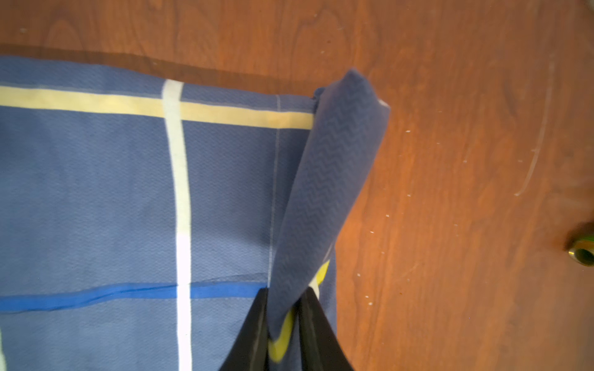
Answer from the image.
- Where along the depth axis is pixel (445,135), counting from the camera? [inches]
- 6.9 in
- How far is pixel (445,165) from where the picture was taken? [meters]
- 0.180 m
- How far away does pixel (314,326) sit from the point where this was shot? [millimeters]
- 73 mm
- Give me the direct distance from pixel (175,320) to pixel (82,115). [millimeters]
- 125 mm
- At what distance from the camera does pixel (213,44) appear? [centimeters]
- 12.4 cm
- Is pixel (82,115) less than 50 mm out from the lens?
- No
